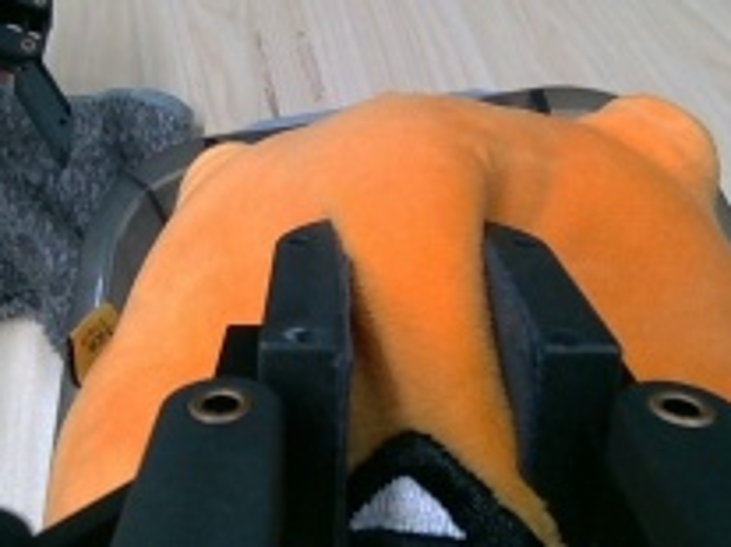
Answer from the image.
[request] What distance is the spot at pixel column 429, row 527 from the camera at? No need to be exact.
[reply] Depth: 8 centimetres.
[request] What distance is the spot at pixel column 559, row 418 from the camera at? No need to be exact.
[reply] Depth: 8 centimetres.
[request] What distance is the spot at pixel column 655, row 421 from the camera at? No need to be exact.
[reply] Depth: 7 centimetres.
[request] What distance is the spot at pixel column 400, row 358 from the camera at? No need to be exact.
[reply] Depth: 9 centimetres.
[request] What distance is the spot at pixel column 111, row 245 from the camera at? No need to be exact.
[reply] Depth: 21 centimetres.
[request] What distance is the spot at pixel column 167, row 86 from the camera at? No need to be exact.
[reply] Depth: 41 centimetres.
